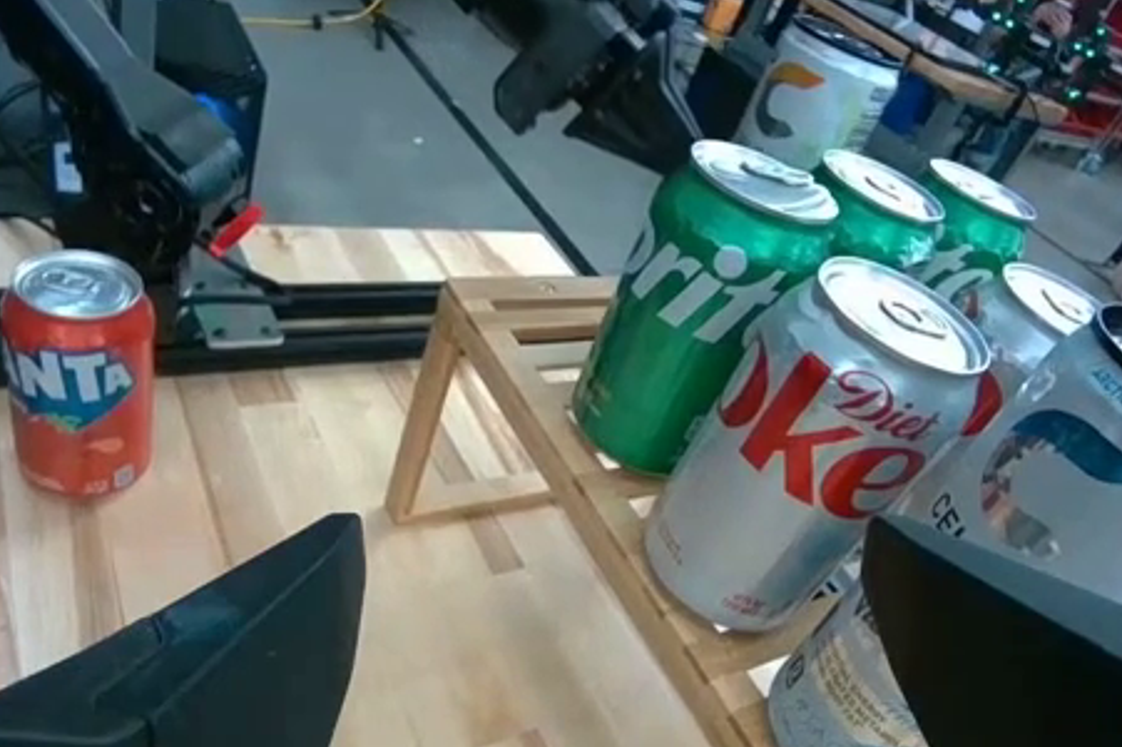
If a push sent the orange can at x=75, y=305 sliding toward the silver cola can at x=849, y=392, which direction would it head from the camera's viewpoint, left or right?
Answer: right
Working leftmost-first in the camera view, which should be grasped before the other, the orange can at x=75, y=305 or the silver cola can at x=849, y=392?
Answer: the orange can
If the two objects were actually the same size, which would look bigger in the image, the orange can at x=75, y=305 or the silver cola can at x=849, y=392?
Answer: the silver cola can
